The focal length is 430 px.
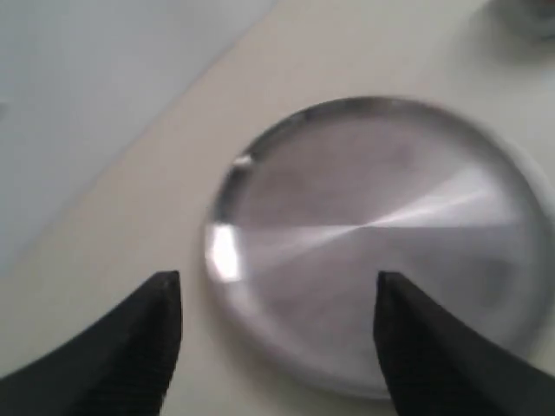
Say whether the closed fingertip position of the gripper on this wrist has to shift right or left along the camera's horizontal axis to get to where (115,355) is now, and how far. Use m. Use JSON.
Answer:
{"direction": "left", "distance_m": 0.030}

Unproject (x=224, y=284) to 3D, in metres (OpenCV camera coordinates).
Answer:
(-0.043, 0.080, 0.355)

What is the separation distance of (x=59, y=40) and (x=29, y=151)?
0.12 meters

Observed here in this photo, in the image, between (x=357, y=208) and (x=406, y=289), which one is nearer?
(x=406, y=289)

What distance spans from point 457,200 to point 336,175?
0.10m

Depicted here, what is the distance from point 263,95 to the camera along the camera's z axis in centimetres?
47.1

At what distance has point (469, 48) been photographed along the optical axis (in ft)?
1.39

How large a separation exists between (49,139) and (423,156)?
1.200ft

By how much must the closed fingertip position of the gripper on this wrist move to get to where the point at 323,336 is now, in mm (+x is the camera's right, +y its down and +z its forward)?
(33, 75, 190)

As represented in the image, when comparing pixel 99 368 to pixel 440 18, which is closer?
pixel 99 368

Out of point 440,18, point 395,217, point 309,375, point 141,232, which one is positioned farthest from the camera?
point 440,18

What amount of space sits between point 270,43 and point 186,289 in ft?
1.02

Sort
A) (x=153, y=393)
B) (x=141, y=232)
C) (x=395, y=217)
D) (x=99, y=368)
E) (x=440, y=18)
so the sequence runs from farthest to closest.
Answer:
1. (x=440, y=18)
2. (x=141, y=232)
3. (x=395, y=217)
4. (x=153, y=393)
5. (x=99, y=368)

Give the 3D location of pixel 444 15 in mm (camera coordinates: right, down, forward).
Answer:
(180, -185, 460)

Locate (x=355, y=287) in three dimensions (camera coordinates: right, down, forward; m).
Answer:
(0.060, 0.074, 0.322)

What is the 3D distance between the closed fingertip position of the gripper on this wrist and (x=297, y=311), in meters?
0.22

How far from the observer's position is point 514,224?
1.016 feet

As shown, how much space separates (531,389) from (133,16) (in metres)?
0.47

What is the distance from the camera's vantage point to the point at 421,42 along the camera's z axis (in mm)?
447

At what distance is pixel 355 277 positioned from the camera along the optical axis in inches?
12.82

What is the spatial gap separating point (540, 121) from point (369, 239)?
17.4 cm

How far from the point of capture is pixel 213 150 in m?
0.45

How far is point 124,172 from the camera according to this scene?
0.47 metres

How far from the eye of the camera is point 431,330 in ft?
0.28

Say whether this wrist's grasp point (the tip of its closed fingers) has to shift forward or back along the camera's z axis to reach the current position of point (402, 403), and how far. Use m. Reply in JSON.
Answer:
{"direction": "back", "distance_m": 0.021}

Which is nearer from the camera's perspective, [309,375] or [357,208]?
[309,375]

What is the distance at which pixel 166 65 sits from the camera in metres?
0.50
